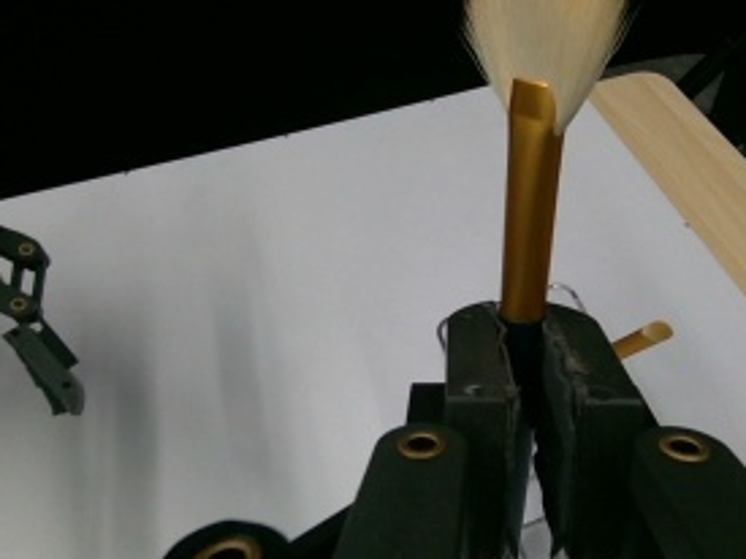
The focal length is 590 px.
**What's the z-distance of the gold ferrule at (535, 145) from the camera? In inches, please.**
Around 3.2 in.

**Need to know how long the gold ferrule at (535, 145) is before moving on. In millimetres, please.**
Around 37 mm.

